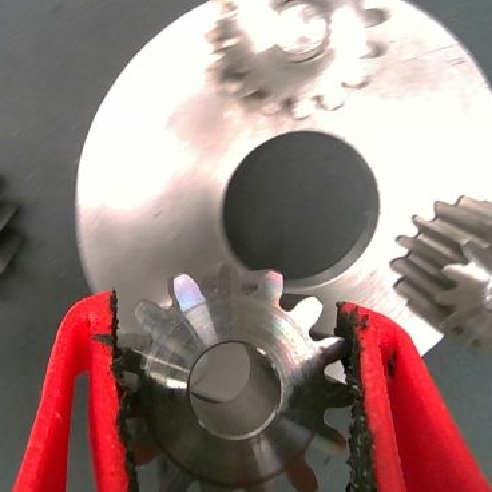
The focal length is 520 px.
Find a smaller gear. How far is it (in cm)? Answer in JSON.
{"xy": [485, 270], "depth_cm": 14.1}
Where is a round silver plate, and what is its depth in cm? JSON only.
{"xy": [170, 137], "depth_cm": 15.6}
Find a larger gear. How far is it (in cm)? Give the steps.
Pixel: (289, 39)
Endpoints: (215, 27), (368, 27)
Span in pixels = 368 − 215 = 153 px
Actual span ≈ 3.6 cm
Depth = focal length × actual span ÷ span in pixels = 520 × 3.6 ÷ 153 = 12.2 cm
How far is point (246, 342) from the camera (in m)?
0.084
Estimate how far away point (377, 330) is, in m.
0.084
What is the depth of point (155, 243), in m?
0.163
